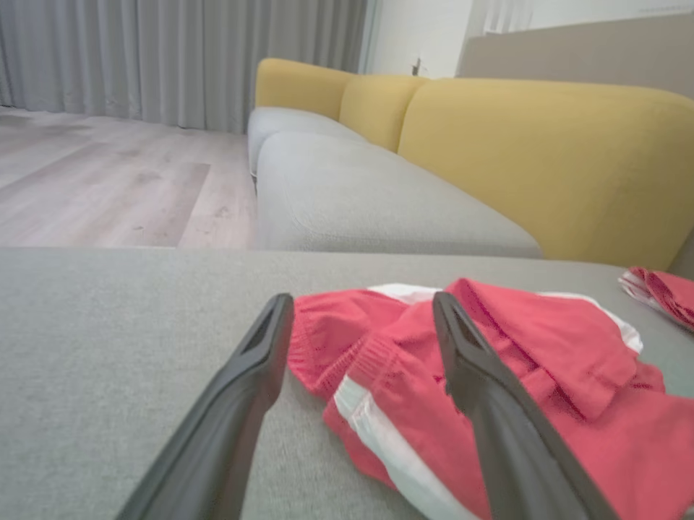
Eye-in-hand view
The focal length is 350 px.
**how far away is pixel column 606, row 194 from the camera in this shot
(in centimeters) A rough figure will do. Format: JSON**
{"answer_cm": 68}

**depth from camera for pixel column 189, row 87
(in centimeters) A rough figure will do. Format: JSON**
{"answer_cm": 315}

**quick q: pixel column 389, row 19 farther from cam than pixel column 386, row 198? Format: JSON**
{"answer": true}

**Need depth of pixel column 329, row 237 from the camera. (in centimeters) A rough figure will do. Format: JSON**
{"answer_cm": 60}

